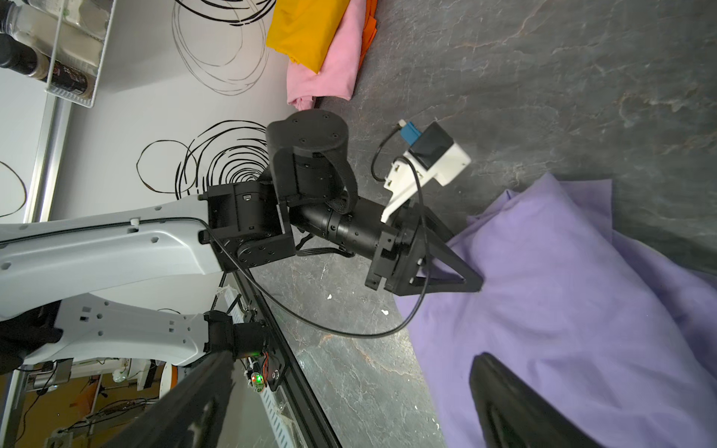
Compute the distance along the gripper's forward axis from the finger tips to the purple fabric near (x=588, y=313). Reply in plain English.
In the gripper's forward direction, the gap from the tips to the purple fabric near (x=588, y=313) measures 0.077 m.
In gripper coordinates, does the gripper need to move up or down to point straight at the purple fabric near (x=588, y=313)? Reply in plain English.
In the gripper's own frame, the vertical direction toward the purple fabric near (x=588, y=313) is down.
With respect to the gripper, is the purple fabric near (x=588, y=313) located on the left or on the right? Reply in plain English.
Horizontally, the purple fabric near (x=588, y=313) is offset from the gripper to the right.
